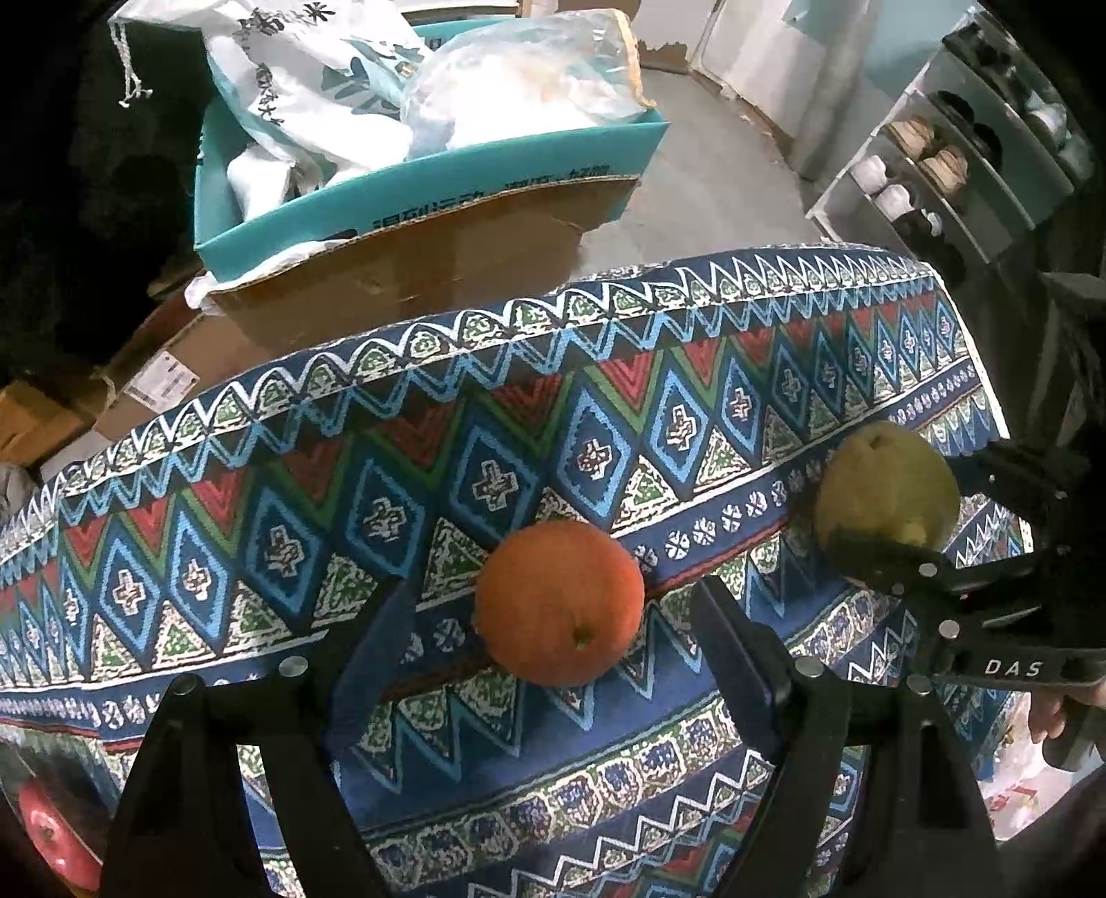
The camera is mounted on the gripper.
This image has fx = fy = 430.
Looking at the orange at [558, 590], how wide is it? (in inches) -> My estimate is 1.7 in.
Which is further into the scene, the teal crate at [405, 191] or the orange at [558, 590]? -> That's the teal crate.
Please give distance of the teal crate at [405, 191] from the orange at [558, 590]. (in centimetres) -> Estimated: 24.1 cm.
